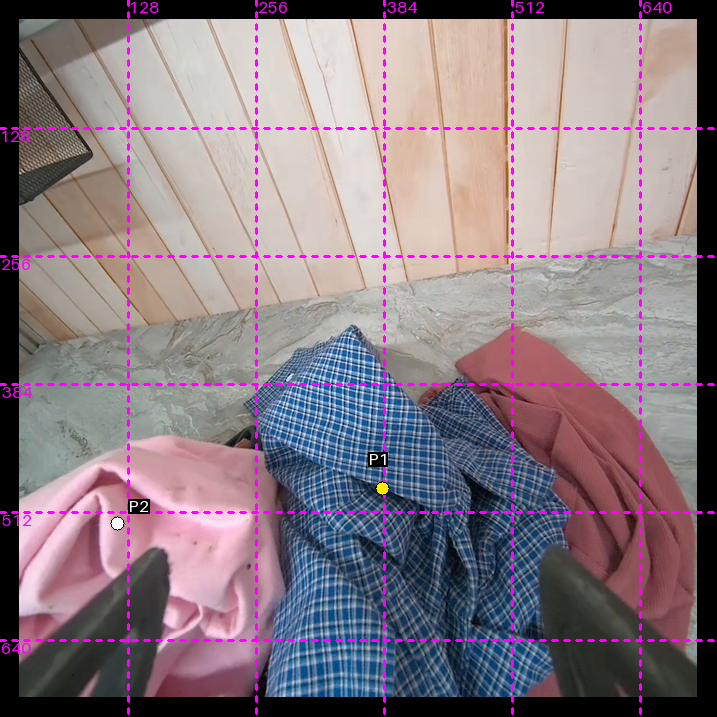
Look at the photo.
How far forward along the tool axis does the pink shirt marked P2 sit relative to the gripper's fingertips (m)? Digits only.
0.058
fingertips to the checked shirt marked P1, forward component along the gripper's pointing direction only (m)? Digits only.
0.107
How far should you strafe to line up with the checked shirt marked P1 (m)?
right 0.019
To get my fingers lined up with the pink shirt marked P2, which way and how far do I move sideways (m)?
left 0.103
